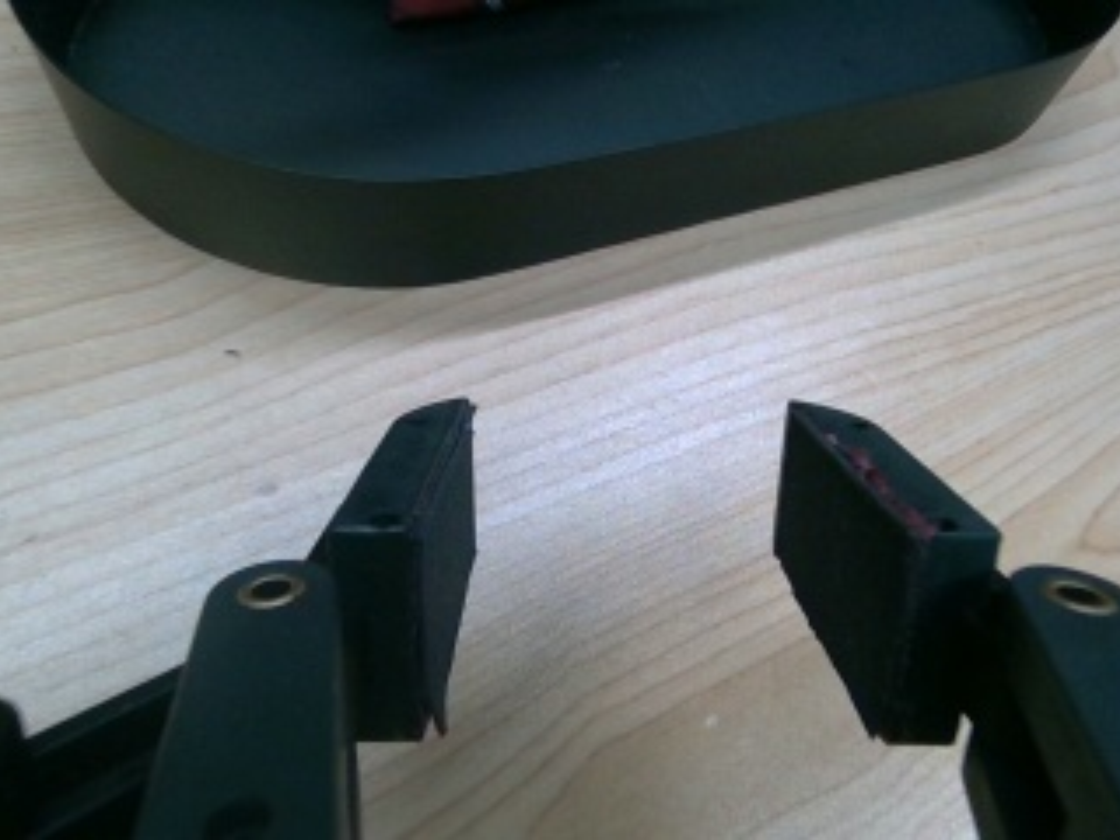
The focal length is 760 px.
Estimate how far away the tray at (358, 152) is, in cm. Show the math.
Physical span ≈ 23.1 cm
Opposite edges: (82, 143), (1002, 143)
Span in pixels = 1002 − 82 = 920 px
Depth = focal length × physical span / span in pixels = 760 × 23.1 / 920 = 19.1 cm
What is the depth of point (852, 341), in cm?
17.2
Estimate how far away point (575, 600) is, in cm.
13.2
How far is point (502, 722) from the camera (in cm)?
12.1
